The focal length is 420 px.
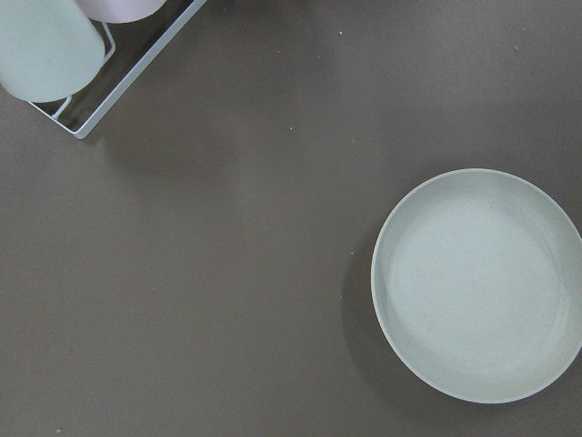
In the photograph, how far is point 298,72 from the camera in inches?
15.79

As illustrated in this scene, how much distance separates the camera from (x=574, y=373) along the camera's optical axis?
1.251 ft

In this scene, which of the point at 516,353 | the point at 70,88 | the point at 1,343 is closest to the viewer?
the point at 70,88

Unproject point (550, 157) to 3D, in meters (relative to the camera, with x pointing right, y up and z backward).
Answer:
(0.254, 0.062, -0.414)

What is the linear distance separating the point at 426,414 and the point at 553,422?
117 millimetres

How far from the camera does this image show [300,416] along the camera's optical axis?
354 millimetres

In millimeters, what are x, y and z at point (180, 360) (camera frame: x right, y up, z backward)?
(-92, -116, -352)

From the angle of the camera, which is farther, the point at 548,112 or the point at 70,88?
the point at 548,112

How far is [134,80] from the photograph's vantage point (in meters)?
0.385

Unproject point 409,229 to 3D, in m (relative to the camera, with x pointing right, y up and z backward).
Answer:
(0.107, -0.008, -0.381)

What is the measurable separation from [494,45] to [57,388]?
0.508 metres

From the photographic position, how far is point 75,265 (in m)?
0.356

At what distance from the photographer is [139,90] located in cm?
38.4

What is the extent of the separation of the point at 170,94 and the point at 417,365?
32.2 cm

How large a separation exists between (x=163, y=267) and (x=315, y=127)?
0.185m

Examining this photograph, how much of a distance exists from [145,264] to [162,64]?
0.604ft

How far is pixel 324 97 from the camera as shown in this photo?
39.9cm

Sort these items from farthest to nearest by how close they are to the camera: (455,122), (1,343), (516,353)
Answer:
(455,122) > (516,353) > (1,343)

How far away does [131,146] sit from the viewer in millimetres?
376

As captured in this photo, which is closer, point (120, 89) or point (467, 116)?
point (120, 89)

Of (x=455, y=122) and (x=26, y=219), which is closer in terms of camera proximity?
(x=26, y=219)

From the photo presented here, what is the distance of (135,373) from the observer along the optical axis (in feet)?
1.140

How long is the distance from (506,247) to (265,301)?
22.7 centimetres
